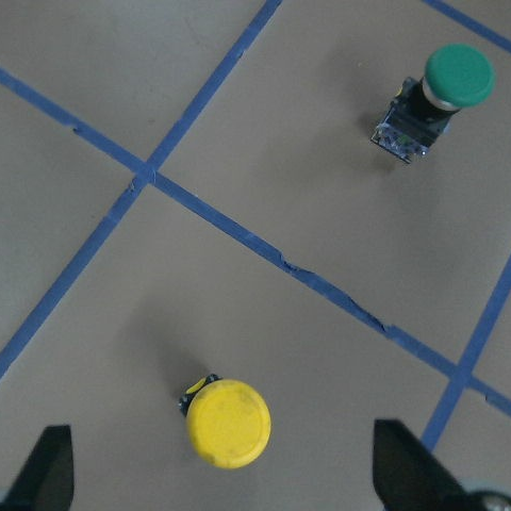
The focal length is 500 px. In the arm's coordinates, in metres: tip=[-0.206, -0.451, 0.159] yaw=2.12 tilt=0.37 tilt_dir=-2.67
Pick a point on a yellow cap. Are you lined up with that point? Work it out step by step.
Yellow cap: pixel (229, 417)
Spot straight below the gripper: (204, 418)
Offset right in the image ~ 0.012 m
Offset up in the image ~ 0.000 m
Image right, in the arm's axes = (cos(yaw), sin(yaw)) = (cos(2.12), sin(2.12)) = (-0.522, 0.853)
Image up, in the arm's axes = (-sin(yaw), cos(yaw)) = (-0.853, -0.522)
Move = offset right * image right + offset up * image up = 0.012 * (-0.522, 0.853) + 0.000 * (-0.853, -0.522) = (-0.006, 0.010) m
Target = tip + move = (-0.206, -0.451) + (-0.006, 0.010) = (-0.212, -0.441) m
Distance to move = sqrt((-0.006)**2 + 0.010**2) = 0.012 m
Lined up (within 0.02 m)? 0.012 < 0.02, so yes
